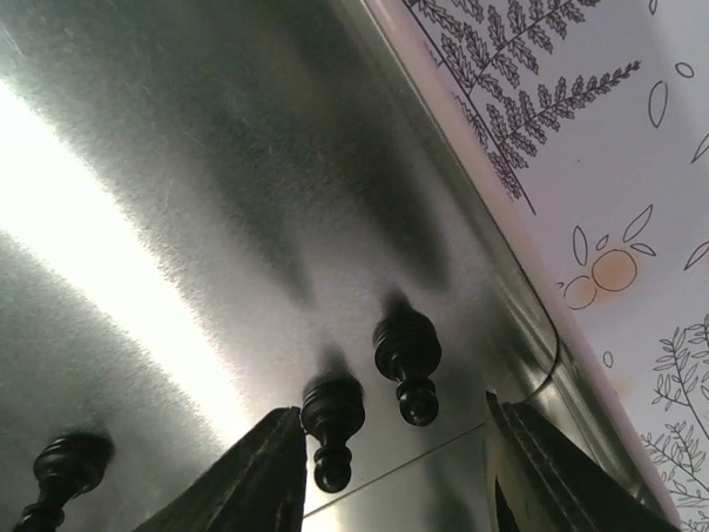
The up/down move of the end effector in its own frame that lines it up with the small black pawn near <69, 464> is 27 millimeters down.
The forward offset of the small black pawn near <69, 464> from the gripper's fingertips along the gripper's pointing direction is 14 millimeters.
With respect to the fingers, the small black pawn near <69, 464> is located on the left.
